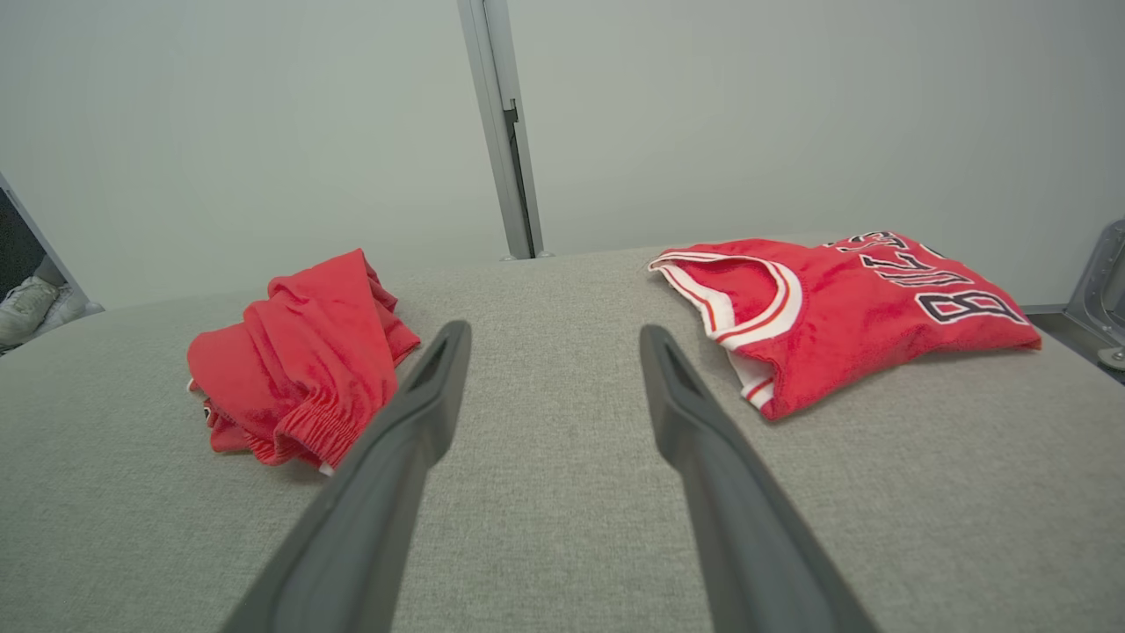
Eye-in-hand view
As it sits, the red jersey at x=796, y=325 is 2.8 centimetres tall.
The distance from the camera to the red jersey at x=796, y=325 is 26.7 centimetres.
